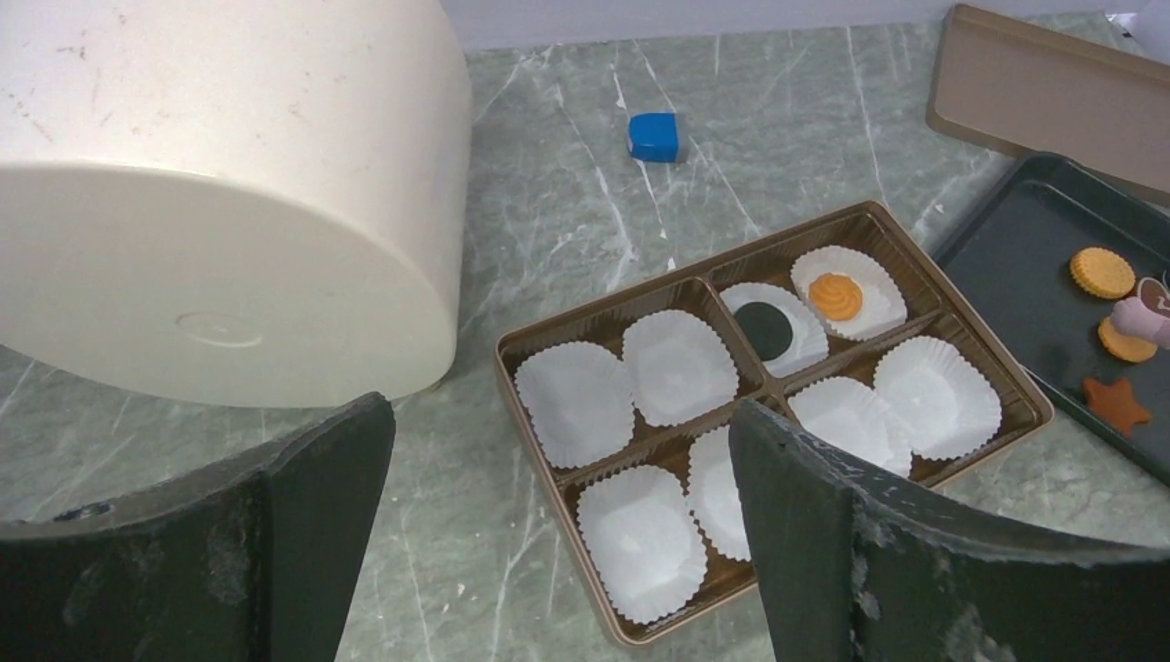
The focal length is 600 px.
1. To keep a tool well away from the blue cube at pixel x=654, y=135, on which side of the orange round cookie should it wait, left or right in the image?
right
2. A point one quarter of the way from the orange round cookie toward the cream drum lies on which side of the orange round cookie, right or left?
left
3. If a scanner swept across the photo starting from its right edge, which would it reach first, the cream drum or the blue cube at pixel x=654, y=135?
the blue cube
